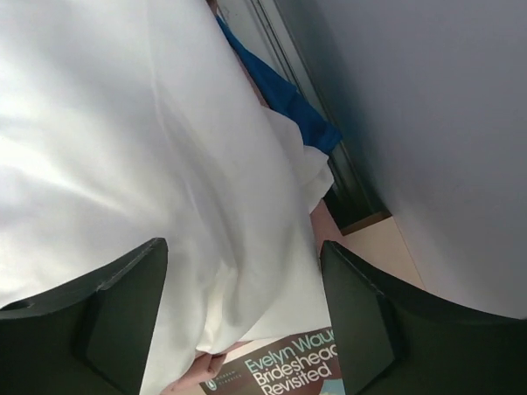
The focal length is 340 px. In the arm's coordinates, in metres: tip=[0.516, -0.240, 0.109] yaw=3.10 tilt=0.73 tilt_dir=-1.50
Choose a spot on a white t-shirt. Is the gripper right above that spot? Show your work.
White t-shirt: at (120, 129)
Where the gripper would land: (242, 247)
Error right in the image ≈ -0.051 m
Error up in the image ≈ 0.050 m
Image right, in the arm's axes = (cos(yaw), sin(yaw)) = (cos(3.10), sin(3.10)) = (-0.999, 0.042)
Image up, in the arm's axes = (-sin(yaw), cos(yaw)) = (-0.042, -0.999)
Move = error right × image right + error up × image up = -0.051 × (-0.999, 0.042) + 0.050 × (-0.042, -0.999) = (0.049, -0.052) m
Target = tip + move = (0.516, -0.240) + (0.049, -0.052) = (0.565, -0.292) m
Length of the move = √(0.049² + (-0.052)²) = 0.071 m
Lined up (within 0.02 m)? 0.071 ≥ 0.02, so no
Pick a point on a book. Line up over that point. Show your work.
Book: at (288, 377)
Where the gripper would land: (242, 247)
Error right in the image ≈ 0.024 m
Error up in the image ≈ -0.101 m
Image right, in the arm's axes = (cos(yaw), sin(yaw)) = (cos(3.10), sin(3.10)) = (-0.999, 0.042)
Image up, in the arm's axes = (-sin(yaw), cos(yaw)) = (-0.042, -0.999)
Move = error right × image right + error up × image up = 0.024 × (-0.999, 0.042) + (-0.101) × (-0.042, -0.999) = (-0.020, 0.102) m
Target = tip + move = (0.516, -0.240) + (-0.020, 0.102) = (0.496, -0.138) m
Length of the move = √((-0.020)² + 0.102²) = 0.104 m
Lined up before moving (within 0.02 m)? 0.104 ≥ 0.02, so no
